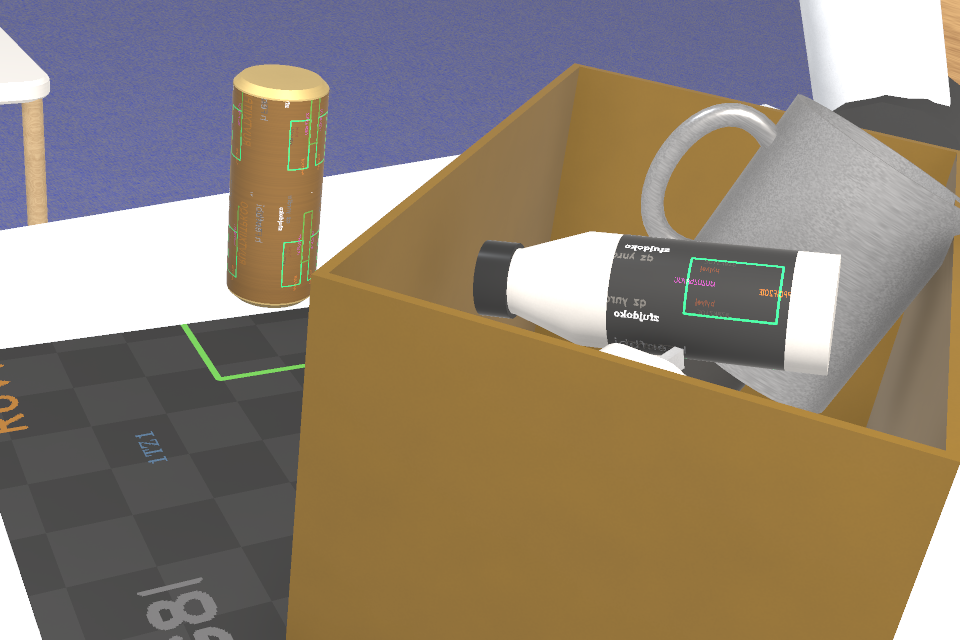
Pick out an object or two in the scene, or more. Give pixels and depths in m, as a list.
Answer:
- bottle [669,296]: 0.439 m
- mug [821,213]: 0.480 m

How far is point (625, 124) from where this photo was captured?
0.639 m

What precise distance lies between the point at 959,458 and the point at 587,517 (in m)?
0.113

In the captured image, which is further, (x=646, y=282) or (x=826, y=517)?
(x=646, y=282)

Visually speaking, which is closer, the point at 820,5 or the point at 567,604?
the point at 567,604

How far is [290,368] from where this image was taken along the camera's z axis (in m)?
0.659

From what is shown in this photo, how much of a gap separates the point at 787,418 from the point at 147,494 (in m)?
0.315

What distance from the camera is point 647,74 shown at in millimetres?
3782

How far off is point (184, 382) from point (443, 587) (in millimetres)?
264

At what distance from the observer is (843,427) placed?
0.343 meters

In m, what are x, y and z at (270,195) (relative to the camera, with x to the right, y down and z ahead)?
(-0.117, -0.070, 0.680)

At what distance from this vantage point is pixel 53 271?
724 mm

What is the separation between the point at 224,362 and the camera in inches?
25.81

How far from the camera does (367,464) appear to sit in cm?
40.8

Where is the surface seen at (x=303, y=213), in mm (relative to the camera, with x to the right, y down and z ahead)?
(-101, -61, 694)

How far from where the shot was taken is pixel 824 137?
0.481 meters

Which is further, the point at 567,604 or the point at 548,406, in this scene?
the point at 567,604

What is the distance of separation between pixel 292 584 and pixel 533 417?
0.415 feet
